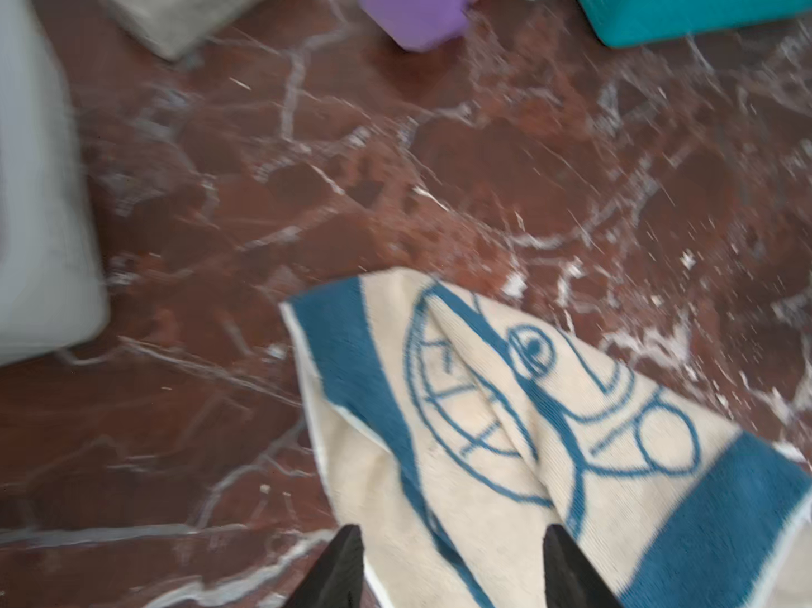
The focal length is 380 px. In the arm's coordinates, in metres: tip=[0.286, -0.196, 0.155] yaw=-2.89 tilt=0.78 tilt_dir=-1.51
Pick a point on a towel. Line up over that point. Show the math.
Towel: at (483, 431)
Spot straight below the gripper: (405, 494)
Gap right in the image ≈ 0.047 m
Gap up in the image ≈ 0.035 m
Image right, in the arm's axes = (cos(yaw), sin(yaw)) = (cos(-2.89), sin(-2.89)) = (-0.969, -0.249)
Image up, in the arm's axes = (-sin(yaw), cos(yaw)) = (0.249, -0.969)
Move = gap right × image right + gap up × image up = 0.047 × (-0.969, -0.249) + 0.035 × (0.249, -0.969) = (-0.037, -0.046) m
New position = tip + move = (0.286, -0.196) + (-0.037, -0.046) = (0.249, -0.242) m
Length of the move = √((-0.037)² + (-0.046)²) = 0.059 m
Already lined up (within 0.02 m)? 0.059 ≥ 0.02, so no
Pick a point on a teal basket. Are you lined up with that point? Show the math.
Teal basket: at (628, 22)
Spot straight below the gripper: (405, 494)
Gap right in the image ≈ 0.182 m
Gap up in the image ≈ 0.364 m
Image right, in the arm's axes = (cos(yaw), sin(yaw)) = (cos(-2.89), sin(-2.89)) = (-0.969, -0.249)
Image up, in the arm's axes = (-sin(yaw), cos(yaw)) = (0.249, -0.969)
Move = gap right × image right + gap up × image up = 0.182 × (-0.969, -0.249) + 0.364 × (0.249, -0.969) = (-0.086, -0.398) m
New position = tip + move = (0.286, -0.196) + (-0.086, -0.398) = (0.200, -0.594) m
Length of the move = √((-0.086)² + (-0.398)²) = 0.407 m
Lined up (within 0.02 m)? 0.407 ≥ 0.02, so no
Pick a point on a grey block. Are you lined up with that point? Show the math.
Grey block: at (170, 26)
Spot straight below the gripper: (405, 494)
Gap right in the image ≈ -0.178 m
Gap up in the image ≈ 0.299 m
Image right, in the arm's axes = (cos(yaw), sin(yaw)) = (cos(-2.89), sin(-2.89)) = (-0.969, -0.249)
Image up, in the arm's axes = (-sin(yaw), cos(yaw)) = (0.249, -0.969)
Move = gap right × image right + gap up × image up = -0.178 × (-0.969, -0.249) + 0.299 × (0.249, -0.969) = (0.247, -0.245) m
New position = tip + move = (0.286, -0.196) + (0.247, -0.245) = (0.533, -0.441) m
Length of the move = √(0.247² + (-0.245)²) = 0.348 m
Lined up (within 0.02 m)? 0.348 ≥ 0.02, so no
